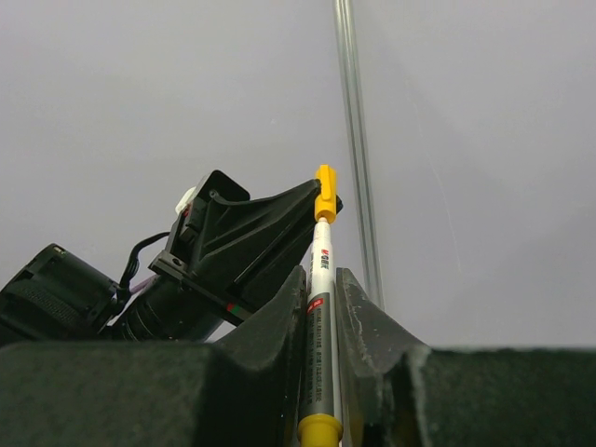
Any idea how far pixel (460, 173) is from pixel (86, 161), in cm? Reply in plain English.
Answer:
It comes to 64.1 cm.
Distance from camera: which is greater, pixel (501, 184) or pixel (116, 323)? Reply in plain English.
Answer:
Pixel (501, 184) is further.
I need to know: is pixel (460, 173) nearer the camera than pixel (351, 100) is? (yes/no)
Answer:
Yes.
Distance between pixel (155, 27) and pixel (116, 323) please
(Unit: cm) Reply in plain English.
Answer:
Looks like 55.7 cm.
